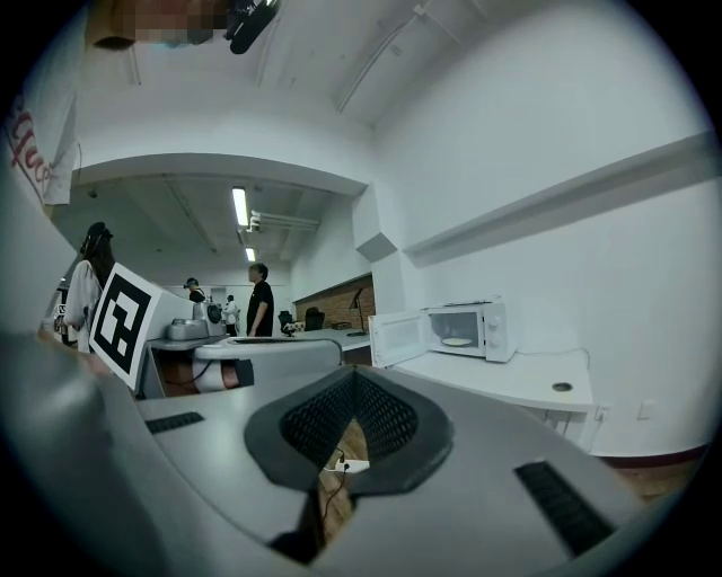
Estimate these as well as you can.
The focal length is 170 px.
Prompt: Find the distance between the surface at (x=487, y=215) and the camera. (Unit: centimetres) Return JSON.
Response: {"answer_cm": 79.5}

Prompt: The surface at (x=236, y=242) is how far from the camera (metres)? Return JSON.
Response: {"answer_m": 4.662}

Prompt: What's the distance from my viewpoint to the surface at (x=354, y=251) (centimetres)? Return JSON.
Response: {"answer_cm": 213.6}

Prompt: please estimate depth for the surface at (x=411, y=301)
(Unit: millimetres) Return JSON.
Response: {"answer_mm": 1314}

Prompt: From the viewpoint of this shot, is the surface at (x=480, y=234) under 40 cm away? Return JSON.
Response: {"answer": false}

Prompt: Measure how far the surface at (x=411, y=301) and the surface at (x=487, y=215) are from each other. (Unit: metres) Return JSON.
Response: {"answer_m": 0.802}

